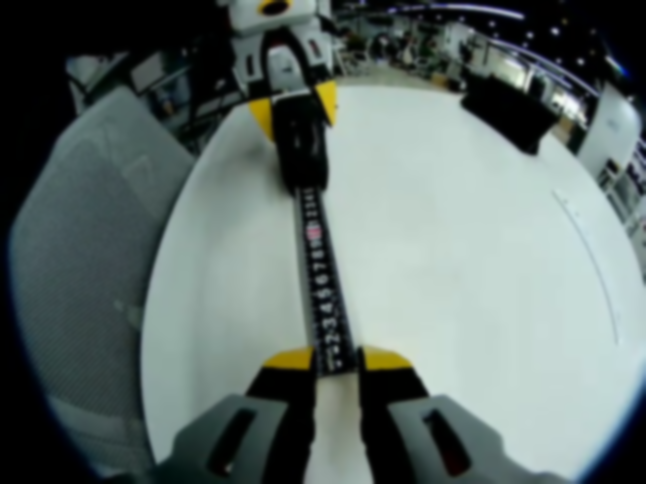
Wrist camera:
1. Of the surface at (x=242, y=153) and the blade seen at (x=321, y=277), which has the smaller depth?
The blade seen at (x=321, y=277).
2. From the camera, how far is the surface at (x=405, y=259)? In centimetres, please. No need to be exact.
Approx. 16cm.
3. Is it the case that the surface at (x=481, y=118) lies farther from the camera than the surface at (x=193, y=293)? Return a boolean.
True
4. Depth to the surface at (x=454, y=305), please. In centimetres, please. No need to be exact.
Approx. 14cm.
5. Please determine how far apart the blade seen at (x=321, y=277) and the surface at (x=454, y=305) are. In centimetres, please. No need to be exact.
Approx. 10cm.
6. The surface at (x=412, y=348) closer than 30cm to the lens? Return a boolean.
True
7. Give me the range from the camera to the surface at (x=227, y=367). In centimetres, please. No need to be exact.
Approx. 12cm.
